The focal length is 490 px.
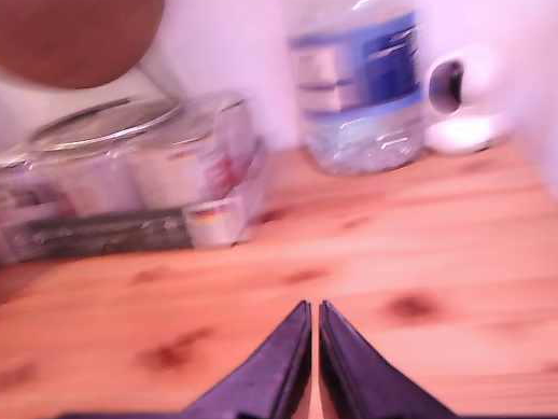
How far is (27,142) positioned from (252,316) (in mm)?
363

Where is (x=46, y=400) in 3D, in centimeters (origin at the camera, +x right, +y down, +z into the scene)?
(-17.0, 14.0, 36.9)

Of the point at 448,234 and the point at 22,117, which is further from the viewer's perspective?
the point at 22,117

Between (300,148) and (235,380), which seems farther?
(300,148)

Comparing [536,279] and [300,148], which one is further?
[300,148]

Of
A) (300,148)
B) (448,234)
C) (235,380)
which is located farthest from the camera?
(300,148)

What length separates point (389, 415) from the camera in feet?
0.25

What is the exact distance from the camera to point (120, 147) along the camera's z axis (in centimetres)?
51.2

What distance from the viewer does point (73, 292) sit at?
0.50 meters

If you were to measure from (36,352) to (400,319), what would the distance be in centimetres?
30.4

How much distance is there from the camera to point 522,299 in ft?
1.15

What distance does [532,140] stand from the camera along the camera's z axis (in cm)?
67.2

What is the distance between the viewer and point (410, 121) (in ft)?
1.92

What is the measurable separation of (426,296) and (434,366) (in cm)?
7.3

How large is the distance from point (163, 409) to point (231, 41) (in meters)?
0.50

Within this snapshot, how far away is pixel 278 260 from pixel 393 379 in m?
0.39

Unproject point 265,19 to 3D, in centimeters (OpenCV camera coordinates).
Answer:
(-1.8, -25.2, 65.5)

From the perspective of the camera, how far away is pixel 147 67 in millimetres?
707

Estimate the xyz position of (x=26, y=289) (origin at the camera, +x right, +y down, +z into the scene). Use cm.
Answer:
(-26.4, 8.4, 53.0)

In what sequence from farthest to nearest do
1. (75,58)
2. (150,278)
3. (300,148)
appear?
(300,148), (75,58), (150,278)

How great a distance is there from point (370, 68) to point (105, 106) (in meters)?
0.37

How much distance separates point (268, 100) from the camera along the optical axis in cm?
71.4

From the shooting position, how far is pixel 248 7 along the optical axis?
0.65m
